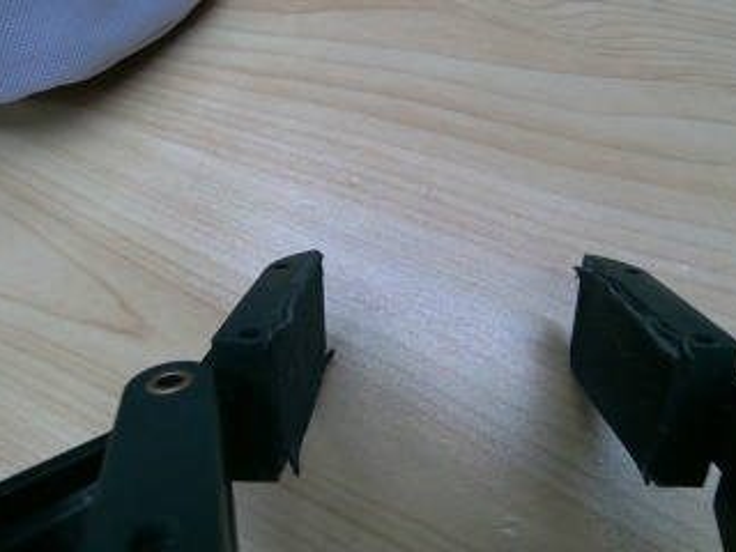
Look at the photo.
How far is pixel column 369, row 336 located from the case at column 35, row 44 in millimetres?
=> They're about 111 millimetres apart.
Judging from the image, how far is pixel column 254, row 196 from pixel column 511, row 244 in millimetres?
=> Roughly 66 millimetres in a straight line.
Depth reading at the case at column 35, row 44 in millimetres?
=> Somewhere near 131 millimetres.
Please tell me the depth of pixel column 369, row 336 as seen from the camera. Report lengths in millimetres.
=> Around 109 millimetres.
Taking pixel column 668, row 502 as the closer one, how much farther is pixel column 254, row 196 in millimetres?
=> Just about 43 millimetres.
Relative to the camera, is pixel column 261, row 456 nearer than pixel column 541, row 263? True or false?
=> True.
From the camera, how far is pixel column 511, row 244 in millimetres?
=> Estimated at 118 millimetres.
